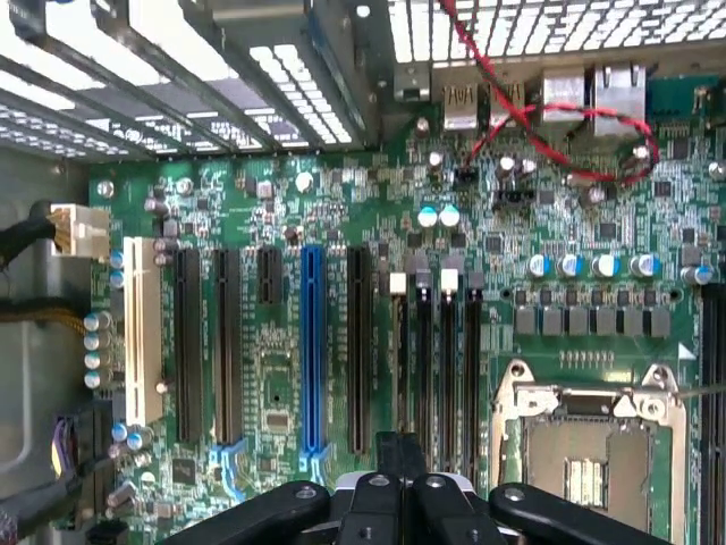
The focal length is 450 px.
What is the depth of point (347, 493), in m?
0.109
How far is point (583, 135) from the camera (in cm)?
16.7
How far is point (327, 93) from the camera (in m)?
0.135
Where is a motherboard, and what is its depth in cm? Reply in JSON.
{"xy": [500, 307], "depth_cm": 19.2}
